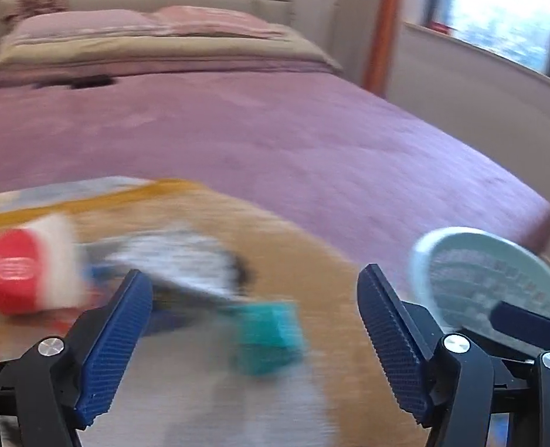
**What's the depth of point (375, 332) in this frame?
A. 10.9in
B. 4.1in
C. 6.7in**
B

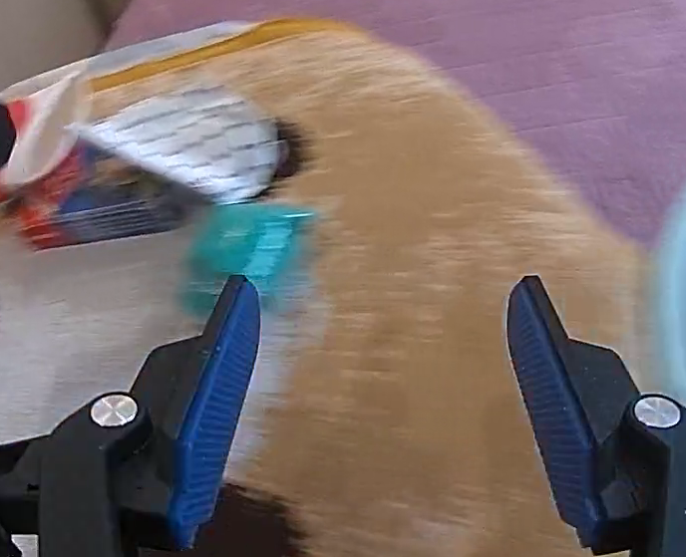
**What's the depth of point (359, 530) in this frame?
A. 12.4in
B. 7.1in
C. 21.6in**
B

